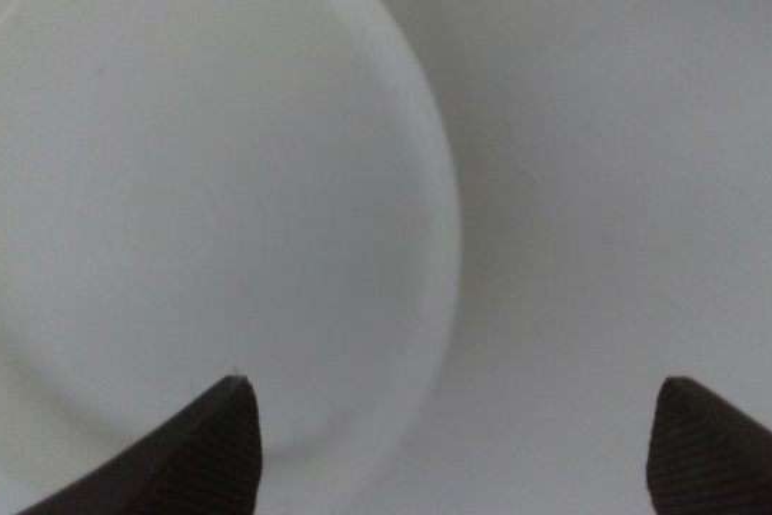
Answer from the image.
How much lateral travel brings the tool tip in line with the white bowl near (205, 229)?
(A) 70 mm right (B) 70 mm left
Answer:
(B)
Where is the white bowl near (205, 229) vertically relative to where my hand is pointing, in the wrist camera image?
Answer:
13 mm up.
what's the forward distance to the white bowl near (205, 229) from the fingertips along the approach axis
(A) 137 mm (B) 357 mm (C) 221 mm (D) 85 mm
Answer:
(D)
